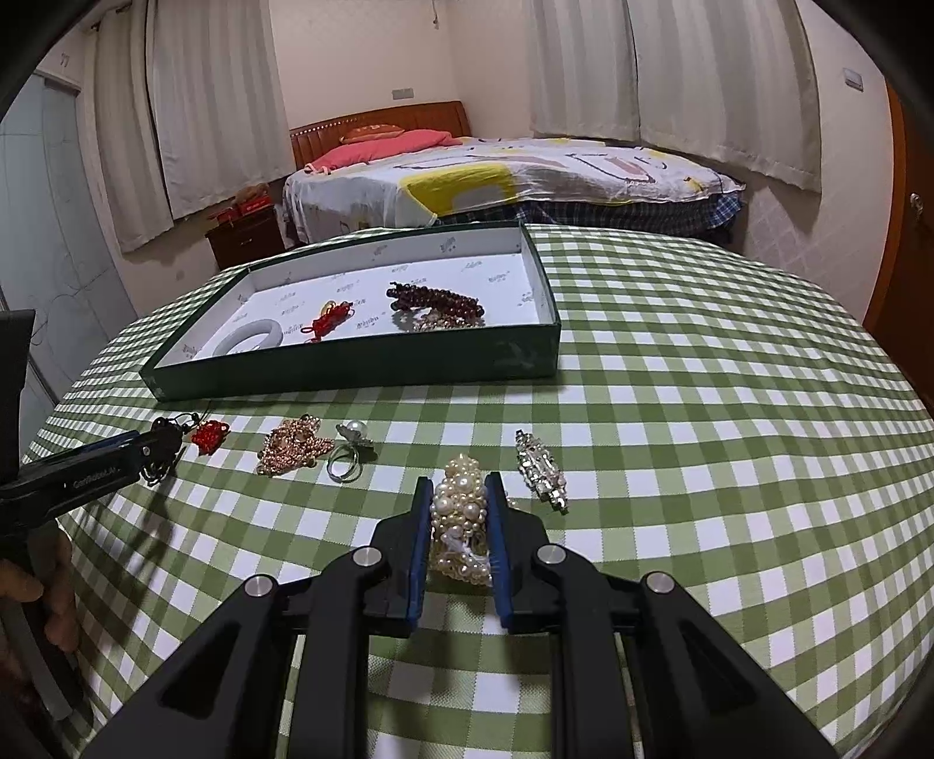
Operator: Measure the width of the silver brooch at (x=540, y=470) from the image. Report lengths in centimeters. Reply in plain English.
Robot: Roughly 1.4 centimetres.
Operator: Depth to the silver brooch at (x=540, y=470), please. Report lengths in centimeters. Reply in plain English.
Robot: The camera is 14.2 centimetres from the silver brooch at (x=540, y=470).
